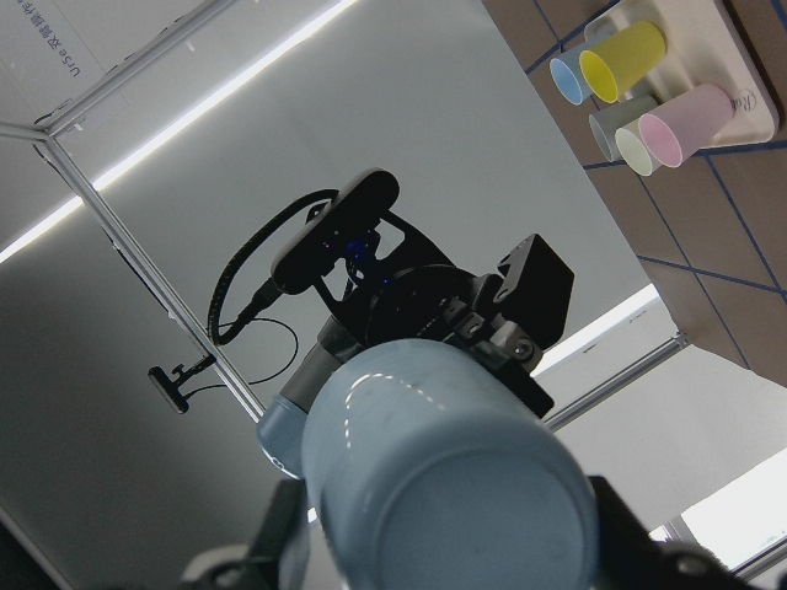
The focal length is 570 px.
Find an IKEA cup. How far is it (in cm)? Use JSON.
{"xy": [619, 62], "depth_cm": 70.9}
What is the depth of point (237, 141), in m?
2.40
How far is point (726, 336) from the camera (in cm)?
113.1
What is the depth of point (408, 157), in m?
2.42
